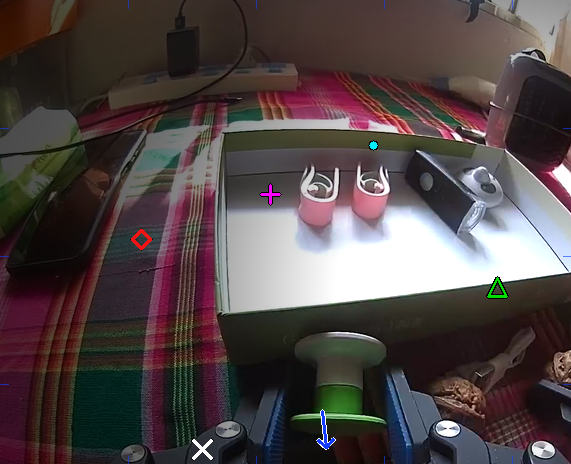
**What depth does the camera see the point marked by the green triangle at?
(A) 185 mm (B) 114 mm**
B

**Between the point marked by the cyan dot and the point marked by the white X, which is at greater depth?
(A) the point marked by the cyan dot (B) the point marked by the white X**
A

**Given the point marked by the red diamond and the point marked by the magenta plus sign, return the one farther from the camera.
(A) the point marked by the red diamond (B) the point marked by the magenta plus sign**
B

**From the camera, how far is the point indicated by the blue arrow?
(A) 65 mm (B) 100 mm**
B

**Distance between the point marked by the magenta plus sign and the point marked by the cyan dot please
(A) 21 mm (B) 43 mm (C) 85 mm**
C

